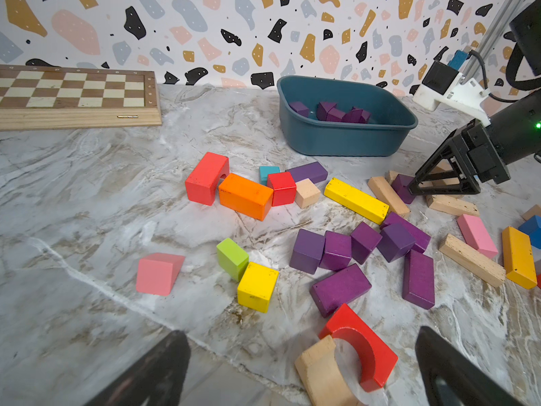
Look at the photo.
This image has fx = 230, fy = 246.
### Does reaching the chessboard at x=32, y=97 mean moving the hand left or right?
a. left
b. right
a

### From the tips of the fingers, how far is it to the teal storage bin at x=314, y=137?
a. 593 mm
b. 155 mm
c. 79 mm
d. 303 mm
d

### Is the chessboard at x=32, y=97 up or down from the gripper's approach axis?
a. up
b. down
a

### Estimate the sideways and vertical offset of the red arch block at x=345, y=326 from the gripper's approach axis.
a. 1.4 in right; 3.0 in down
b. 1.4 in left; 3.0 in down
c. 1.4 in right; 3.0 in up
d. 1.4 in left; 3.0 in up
a

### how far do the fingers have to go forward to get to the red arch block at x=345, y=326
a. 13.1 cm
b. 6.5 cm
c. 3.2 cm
b

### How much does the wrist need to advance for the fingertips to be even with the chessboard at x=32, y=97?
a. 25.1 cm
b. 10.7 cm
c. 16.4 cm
a

